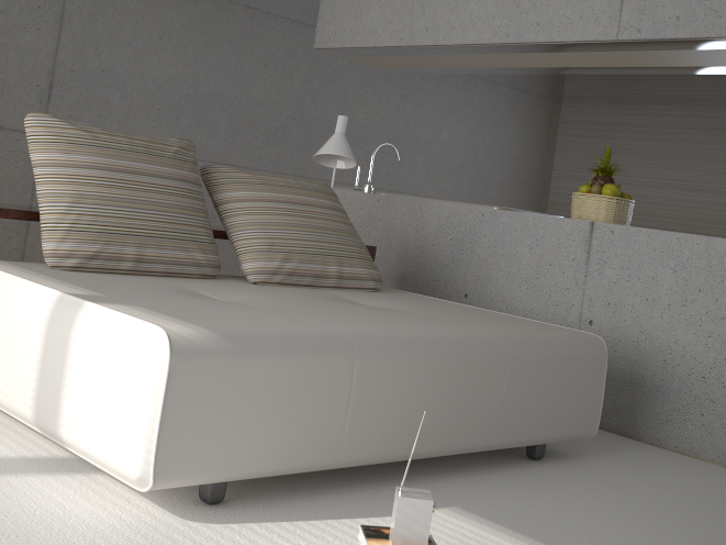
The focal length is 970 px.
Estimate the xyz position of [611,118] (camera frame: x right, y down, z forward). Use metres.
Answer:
(2.52, -1.56, 9.64)

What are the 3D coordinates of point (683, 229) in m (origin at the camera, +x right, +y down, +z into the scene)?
(3.03, -0.40, 9.00)

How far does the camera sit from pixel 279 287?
434 centimetres

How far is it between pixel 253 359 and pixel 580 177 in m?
7.57

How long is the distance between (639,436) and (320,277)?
1712 millimetres

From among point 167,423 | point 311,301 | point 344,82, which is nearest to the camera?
point 167,423

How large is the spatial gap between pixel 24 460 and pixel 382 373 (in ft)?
3.72

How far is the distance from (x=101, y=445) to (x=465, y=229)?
3105mm

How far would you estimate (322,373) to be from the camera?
3.05 metres

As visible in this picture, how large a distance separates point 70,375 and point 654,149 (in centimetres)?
741

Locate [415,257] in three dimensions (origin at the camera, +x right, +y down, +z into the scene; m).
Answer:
(0.32, -0.09, 5.85)

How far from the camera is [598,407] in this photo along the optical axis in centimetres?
411

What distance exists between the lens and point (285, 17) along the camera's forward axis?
7583mm

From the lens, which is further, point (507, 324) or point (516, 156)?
point (516, 156)

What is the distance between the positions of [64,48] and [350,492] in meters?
4.34

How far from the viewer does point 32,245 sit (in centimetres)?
655

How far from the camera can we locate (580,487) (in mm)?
3687

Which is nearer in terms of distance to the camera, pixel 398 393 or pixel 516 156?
pixel 398 393

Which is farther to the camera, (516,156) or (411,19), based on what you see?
(516,156)

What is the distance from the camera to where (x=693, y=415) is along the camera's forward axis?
448 cm

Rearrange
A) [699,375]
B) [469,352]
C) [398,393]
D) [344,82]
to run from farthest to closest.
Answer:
[344,82] > [699,375] > [469,352] > [398,393]

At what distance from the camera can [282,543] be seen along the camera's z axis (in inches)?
107

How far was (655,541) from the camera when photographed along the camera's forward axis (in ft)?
10.3
